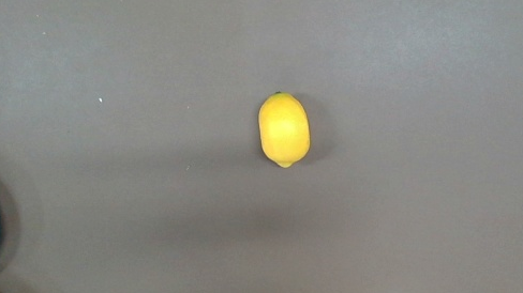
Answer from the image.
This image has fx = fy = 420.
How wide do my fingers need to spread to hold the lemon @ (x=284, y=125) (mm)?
57 millimeters

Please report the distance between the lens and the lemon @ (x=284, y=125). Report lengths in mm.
491 millimeters

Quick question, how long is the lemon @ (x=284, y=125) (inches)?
3.6 inches

